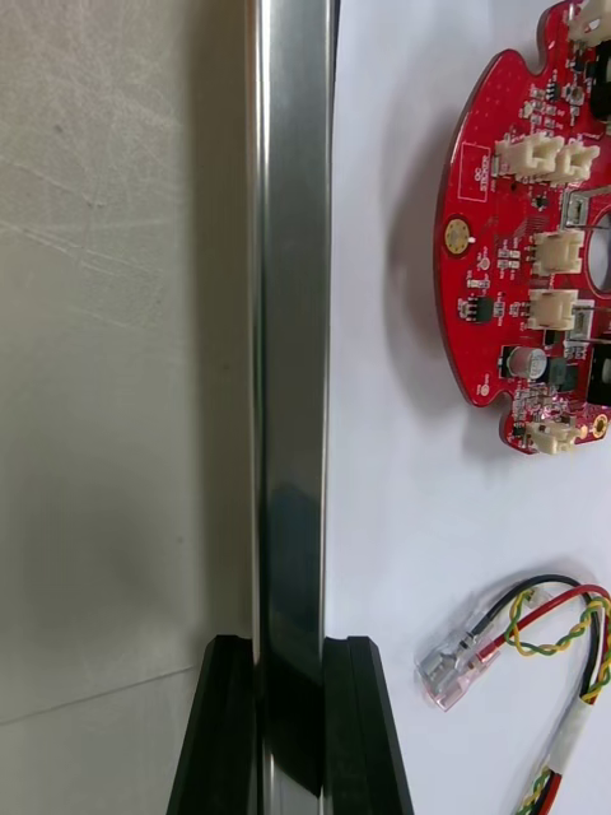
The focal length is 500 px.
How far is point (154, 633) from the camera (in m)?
0.106
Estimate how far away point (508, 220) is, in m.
0.112
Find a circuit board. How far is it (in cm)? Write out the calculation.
Position in the image: (535, 229)
Opposite edges: (521, 56), (521, 452)
Size in pixels = 452 - 56 = 396 px
Real size: about 8.7 cm
Distance from the camera = focal length * real size / size in pixels = 500 * 8.7 / 396 = 11.0 cm
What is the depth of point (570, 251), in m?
0.113
